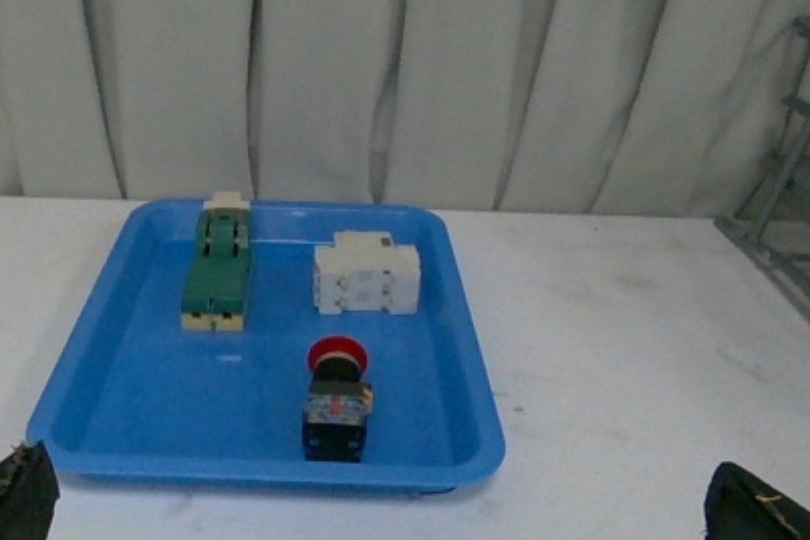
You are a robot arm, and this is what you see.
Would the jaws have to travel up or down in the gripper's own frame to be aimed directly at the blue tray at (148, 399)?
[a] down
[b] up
a
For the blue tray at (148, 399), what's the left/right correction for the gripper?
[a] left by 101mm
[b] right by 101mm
a
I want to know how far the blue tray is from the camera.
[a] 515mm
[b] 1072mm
a
